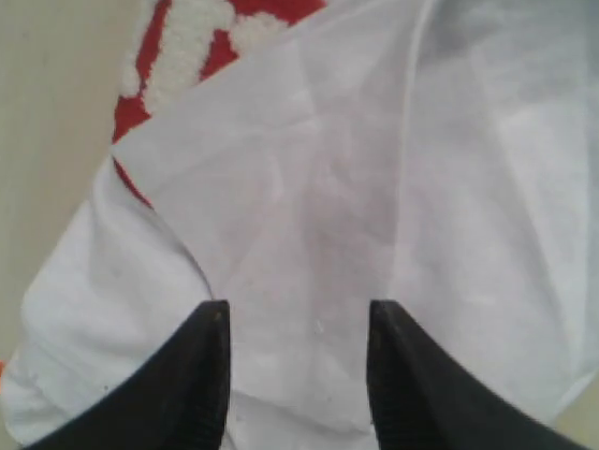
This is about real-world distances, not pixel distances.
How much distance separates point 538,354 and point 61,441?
0.406 ft

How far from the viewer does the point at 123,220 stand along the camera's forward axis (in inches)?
7.50

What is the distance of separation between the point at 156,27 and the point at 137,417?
125 mm

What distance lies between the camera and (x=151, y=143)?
6.49 inches

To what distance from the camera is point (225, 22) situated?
14.9cm

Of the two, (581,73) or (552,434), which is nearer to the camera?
(552,434)

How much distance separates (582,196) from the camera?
0.14 meters

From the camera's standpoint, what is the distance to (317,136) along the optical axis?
0.490 ft

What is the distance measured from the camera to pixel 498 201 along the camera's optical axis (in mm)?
141

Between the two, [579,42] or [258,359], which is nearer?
[579,42]

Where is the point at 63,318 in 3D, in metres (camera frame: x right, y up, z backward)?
(-0.091, -0.036, -0.207)

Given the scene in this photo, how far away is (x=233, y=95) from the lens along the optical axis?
0.486 ft

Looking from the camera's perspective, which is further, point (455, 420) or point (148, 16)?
point (148, 16)

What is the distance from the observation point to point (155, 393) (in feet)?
0.26

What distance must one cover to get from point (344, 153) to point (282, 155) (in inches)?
0.72

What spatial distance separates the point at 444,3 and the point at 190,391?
0.10 meters

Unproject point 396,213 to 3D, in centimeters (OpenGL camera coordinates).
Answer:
(2.8, 0.3, -15.0)
